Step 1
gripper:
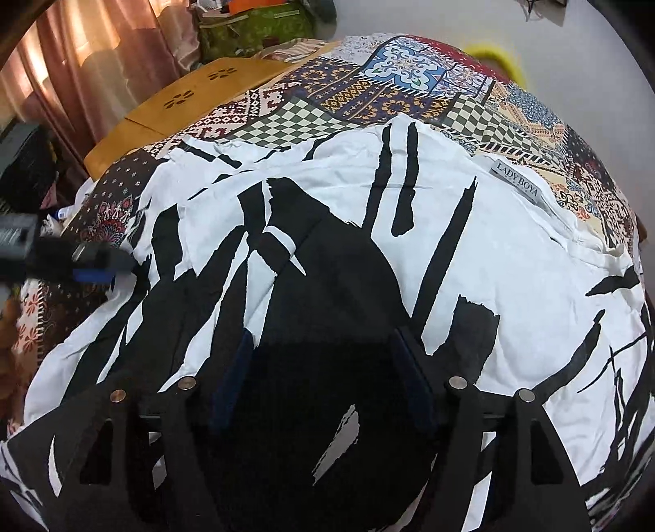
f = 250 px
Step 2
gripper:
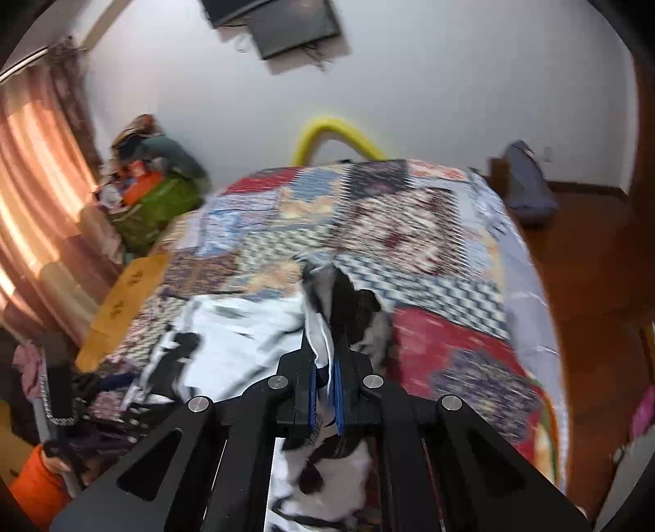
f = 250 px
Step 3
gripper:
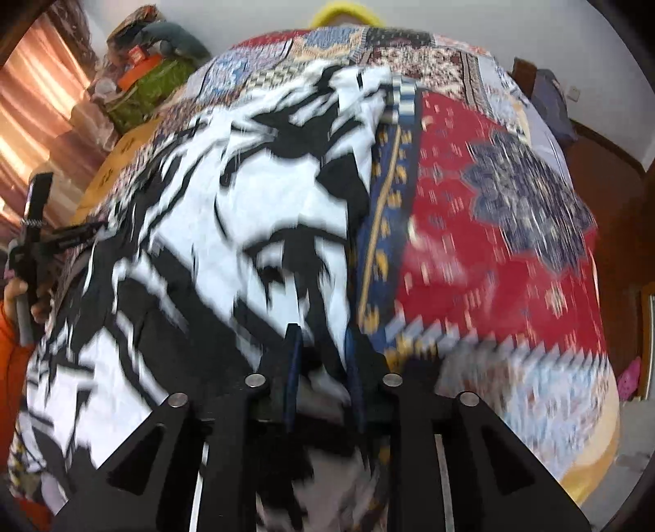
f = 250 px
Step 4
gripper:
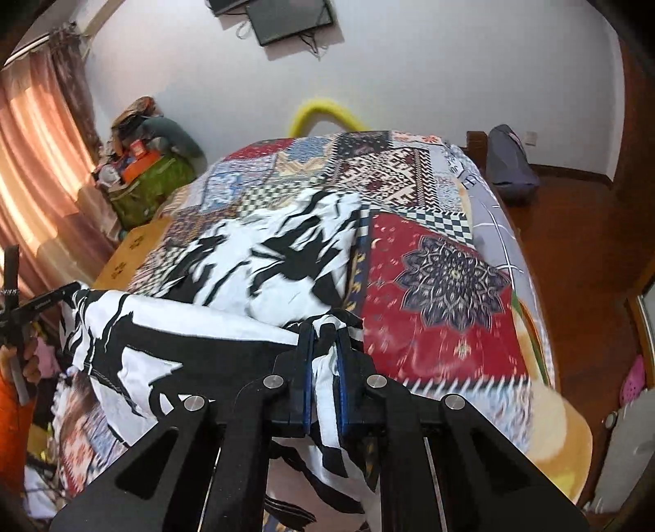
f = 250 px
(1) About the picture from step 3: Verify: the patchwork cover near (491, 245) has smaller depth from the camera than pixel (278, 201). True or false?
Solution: True.
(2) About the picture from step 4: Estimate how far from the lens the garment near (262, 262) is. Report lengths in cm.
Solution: About 31.0 cm.
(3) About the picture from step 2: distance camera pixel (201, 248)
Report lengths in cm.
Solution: About 62.1 cm.
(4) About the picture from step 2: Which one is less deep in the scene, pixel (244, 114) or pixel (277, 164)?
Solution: Pixel (244, 114).
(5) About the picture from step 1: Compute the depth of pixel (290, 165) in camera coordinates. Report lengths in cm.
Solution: About 17.2 cm.
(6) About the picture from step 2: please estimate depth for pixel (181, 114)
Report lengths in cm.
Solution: About 119.9 cm.
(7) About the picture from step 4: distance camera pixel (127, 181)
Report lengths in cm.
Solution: About 121.1 cm.
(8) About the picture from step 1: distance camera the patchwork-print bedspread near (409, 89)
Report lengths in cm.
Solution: About 30.6 cm.
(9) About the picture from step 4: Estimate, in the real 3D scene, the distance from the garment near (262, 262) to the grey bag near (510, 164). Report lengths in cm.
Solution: About 126.3 cm.
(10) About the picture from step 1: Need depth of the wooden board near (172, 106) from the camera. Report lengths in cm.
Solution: About 41.1 cm.
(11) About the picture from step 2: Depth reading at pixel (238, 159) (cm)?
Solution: About 141.7 cm.
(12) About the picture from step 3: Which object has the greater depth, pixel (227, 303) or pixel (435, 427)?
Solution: Pixel (227, 303).
